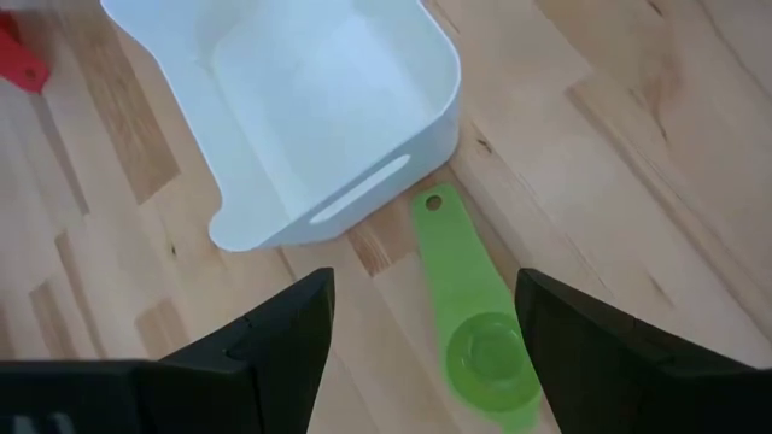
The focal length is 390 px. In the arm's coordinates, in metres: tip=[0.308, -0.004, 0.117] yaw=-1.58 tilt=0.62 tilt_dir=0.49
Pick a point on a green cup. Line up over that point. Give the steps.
Green cup: at (477, 326)
Where the gripper would land: (472, 286)
Offset right in the image ~ 0.002 m
Offset up in the image ~ -0.020 m
Image right, in the arm's axes = (cos(yaw), sin(yaw)) = (cos(-1.58), sin(-1.58)) = (-0.009, -1.000)
Image up, in the arm's axes = (-sin(yaw), cos(yaw)) = (1.000, -0.009)
Move = offset right * image right + offset up * image up = 0.002 * (-0.009, -1.000) + (-0.020) * (1.000, -0.009) = (-0.020, -0.002) m
Goal = tip + move = (0.308, -0.004) + (-0.020, -0.002) = (0.288, -0.006) m
Distance to move = sqrt((-0.020)**2 + (-0.002)**2) = 0.02010 m
Lined up before the move (within 0.02 m)? 0.02010 >= 0.02, so no
